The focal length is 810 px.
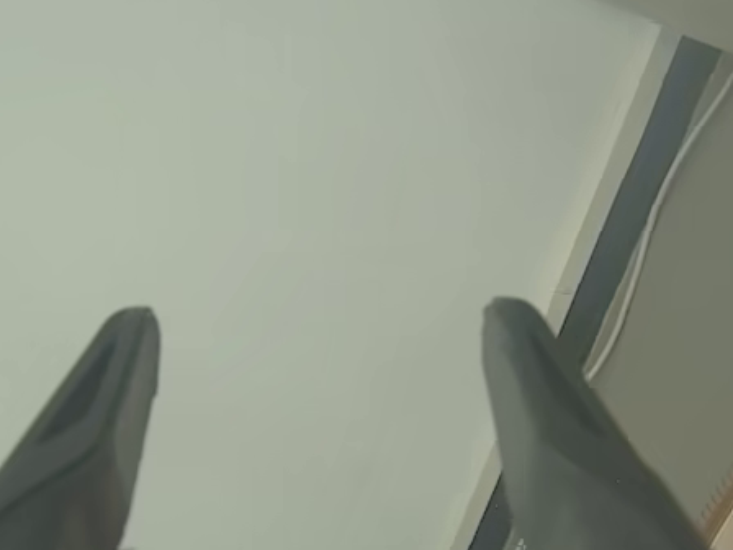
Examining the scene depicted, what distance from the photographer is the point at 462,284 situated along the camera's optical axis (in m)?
0.782

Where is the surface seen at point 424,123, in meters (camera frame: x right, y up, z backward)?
(0.047, 0.127, -0.680)

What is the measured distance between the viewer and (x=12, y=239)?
63.0 cm

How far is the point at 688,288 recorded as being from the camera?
719 millimetres

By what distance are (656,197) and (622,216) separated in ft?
0.117

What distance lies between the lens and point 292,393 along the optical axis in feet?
2.604

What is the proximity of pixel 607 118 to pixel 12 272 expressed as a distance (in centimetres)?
53.1

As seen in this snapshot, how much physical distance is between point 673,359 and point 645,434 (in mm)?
76

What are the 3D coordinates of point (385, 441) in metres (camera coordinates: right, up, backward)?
(0.016, -0.172, -0.862)

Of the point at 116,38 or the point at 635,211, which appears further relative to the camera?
the point at 635,211

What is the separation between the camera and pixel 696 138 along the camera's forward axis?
722 mm

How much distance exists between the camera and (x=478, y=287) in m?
0.788

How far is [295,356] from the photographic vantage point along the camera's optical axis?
771mm

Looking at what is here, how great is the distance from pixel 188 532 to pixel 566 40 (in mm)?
609

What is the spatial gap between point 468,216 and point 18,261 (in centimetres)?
39.1

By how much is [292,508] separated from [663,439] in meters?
0.379

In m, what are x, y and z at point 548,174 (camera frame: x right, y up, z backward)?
(0.163, 0.091, -0.743)

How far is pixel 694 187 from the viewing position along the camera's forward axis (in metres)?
0.720

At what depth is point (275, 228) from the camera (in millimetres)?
691
